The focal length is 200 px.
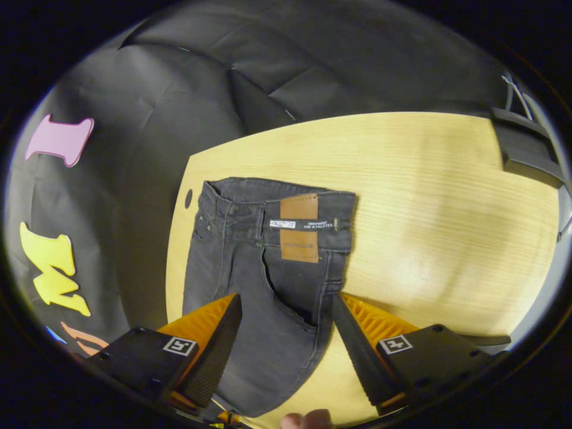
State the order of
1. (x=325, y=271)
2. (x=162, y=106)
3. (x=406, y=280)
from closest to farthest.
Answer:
1. (x=406, y=280)
2. (x=325, y=271)
3. (x=162, y=106)

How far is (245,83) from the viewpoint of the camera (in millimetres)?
487

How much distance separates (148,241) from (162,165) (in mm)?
249

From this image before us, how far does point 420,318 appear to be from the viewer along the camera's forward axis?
0.088 m

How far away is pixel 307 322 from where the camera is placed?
14.0 cm

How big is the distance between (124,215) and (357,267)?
0.554 metres

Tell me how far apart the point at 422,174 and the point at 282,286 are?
15.6 cm

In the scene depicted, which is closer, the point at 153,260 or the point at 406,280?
the point at 406,280

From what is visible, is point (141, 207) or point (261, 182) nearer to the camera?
point (261, 182)

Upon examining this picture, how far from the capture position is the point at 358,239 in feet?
0.437

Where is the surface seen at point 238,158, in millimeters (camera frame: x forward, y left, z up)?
(278, 74, 98)

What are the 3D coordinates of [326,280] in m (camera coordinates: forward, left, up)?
(0.137, -0.031, -0.058)

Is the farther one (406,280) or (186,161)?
(186,161)

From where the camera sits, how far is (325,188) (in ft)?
0.520

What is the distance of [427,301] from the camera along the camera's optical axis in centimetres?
8.8

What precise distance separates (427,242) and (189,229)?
414 mm

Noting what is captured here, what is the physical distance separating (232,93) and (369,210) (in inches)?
23.55

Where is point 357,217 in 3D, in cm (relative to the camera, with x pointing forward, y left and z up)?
(13.7, -5.4, -0.3)

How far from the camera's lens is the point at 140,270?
42.8 cm

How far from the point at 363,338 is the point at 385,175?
122mm

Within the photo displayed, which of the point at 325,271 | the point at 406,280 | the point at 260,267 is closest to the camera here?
the point at 406,280

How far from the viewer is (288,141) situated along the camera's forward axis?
0.673ft

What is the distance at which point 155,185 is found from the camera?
44.8 cm
